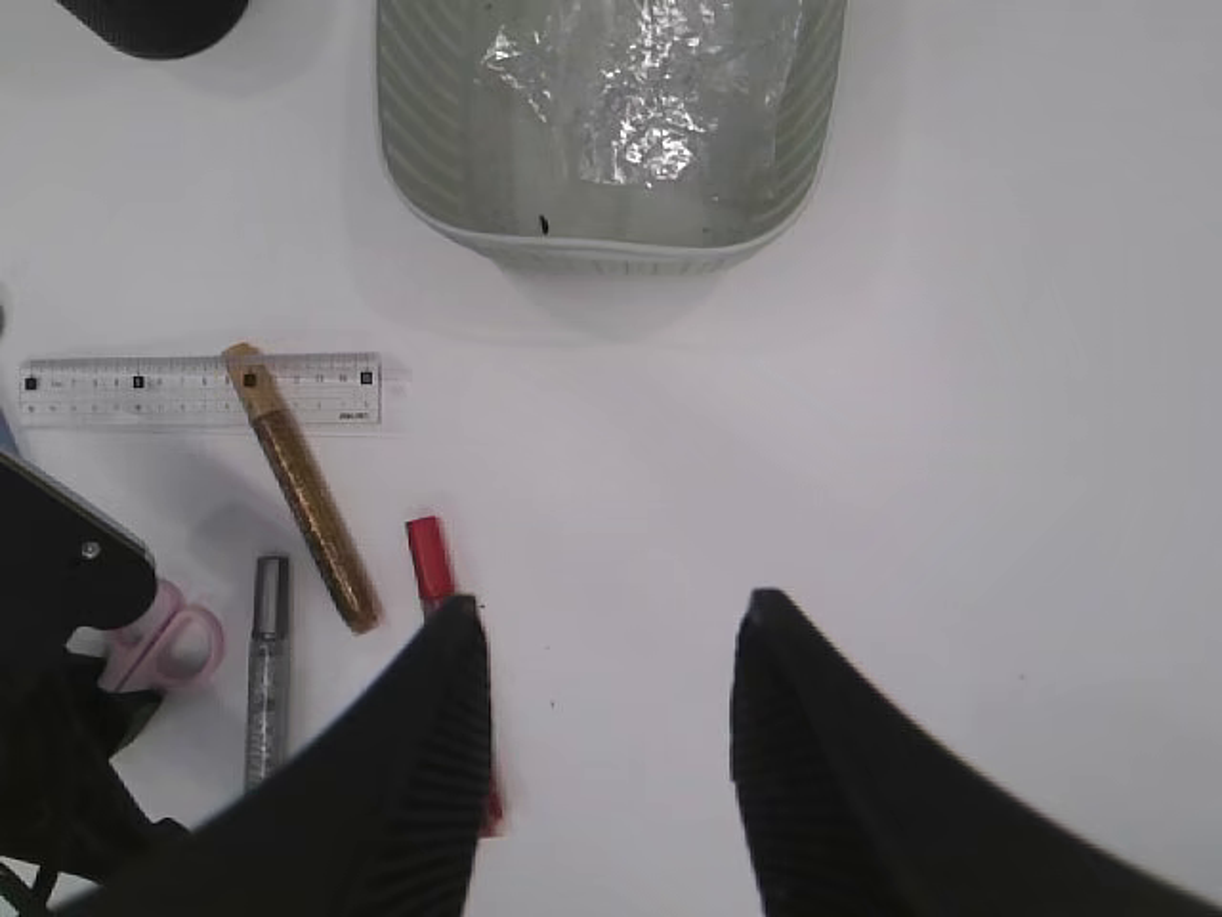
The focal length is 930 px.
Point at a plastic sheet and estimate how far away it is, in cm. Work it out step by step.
Position in the image: (621, 86)
Endpoints: (522, 98), (779, 98)
Size in pixels = 779 − 522 = 257 px
Real size ≈ 10.8 cm
Depth = focal length × real size ÷ size in pixels = 930 × 10.8 ÷ 257 = 39.1 cm
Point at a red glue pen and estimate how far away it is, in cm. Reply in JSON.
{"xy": [430, 558], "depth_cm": 38.2}
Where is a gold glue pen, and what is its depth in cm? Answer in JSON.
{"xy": [308, 490], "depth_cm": 38.4}
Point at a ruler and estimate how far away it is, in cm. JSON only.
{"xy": [191, 388], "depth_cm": 39.9}
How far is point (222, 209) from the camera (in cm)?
40.7
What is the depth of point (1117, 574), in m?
0.382
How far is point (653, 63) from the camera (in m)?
0.386
